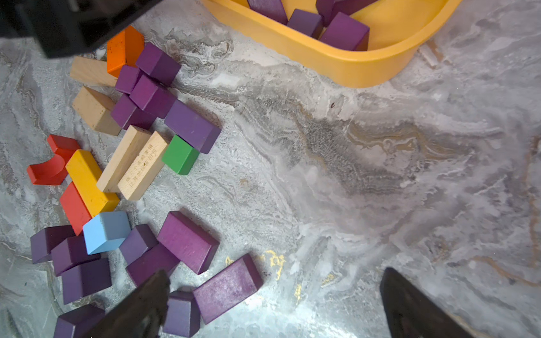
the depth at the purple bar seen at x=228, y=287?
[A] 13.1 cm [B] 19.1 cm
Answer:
[B] 19.1 cm
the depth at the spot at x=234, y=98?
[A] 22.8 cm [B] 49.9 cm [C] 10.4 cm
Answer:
[A] 22.8 cm
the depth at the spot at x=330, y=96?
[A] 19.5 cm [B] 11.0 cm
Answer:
[A] 19.5 cm
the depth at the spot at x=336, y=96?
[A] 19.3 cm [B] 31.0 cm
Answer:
[A] 19.3 cm
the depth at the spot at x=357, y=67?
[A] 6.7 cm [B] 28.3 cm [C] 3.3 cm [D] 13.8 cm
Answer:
[D] 13.8 cm
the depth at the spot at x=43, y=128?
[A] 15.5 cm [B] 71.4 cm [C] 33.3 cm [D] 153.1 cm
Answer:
[C] 33.3 cm
